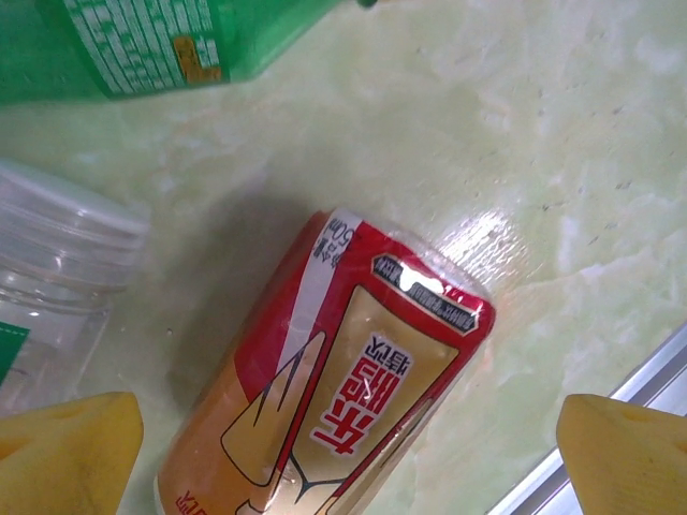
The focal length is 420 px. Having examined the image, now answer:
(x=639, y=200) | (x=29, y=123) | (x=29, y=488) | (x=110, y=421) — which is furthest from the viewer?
(x=639, y=200)

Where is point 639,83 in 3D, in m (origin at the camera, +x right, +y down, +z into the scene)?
(0.125, -0.074, 0.176)

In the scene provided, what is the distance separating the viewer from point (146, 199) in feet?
0.447

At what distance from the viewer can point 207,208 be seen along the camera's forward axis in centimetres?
14.1

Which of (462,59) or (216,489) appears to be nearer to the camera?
(216,489)

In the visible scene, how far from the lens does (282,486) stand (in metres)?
0.099

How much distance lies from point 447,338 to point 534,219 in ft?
0.309

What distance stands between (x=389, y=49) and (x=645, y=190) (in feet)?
0.422

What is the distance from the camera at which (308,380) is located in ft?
0.324

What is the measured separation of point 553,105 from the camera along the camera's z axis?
6.60 inches

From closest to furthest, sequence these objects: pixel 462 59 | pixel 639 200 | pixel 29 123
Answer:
pixel 29 123
pixel 462 59
pixel 639 200

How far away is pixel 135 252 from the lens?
0.134 metres

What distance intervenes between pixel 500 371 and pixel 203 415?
4.79 inches

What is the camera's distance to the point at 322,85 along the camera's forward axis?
0.146 meters

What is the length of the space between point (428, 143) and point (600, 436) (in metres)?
0.111

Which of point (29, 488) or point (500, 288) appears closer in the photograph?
point (29, 488)

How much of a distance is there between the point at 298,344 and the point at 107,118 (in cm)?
9.5

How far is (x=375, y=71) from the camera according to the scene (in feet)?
0.491

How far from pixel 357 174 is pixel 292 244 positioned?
0.113 ft

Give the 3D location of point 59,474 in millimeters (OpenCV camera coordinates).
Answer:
(-46, 35, 68)

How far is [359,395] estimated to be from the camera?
0.326ft

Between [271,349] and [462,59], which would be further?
[462,59]

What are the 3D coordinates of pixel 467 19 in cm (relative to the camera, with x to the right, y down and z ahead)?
(4.6, -8.8, 15.6)
